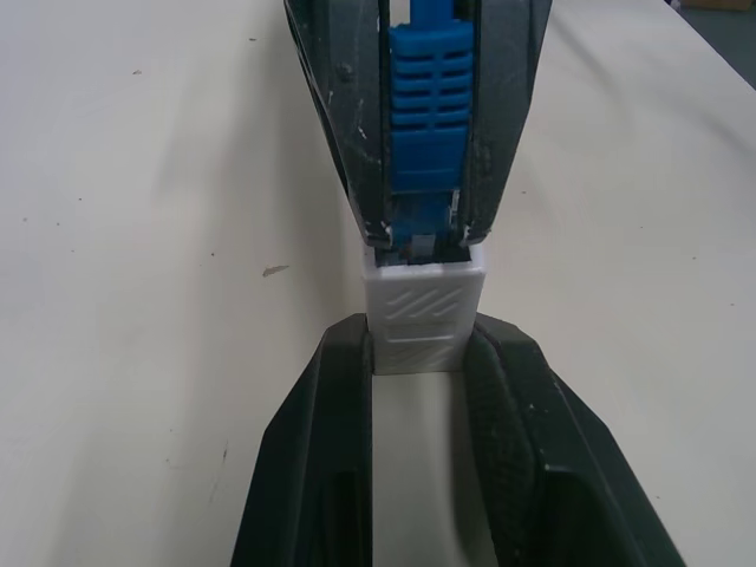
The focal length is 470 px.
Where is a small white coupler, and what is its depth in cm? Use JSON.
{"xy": [424, 312], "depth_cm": 8.0}
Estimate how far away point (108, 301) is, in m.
0.12
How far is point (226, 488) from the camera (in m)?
0.09
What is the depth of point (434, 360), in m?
0.10
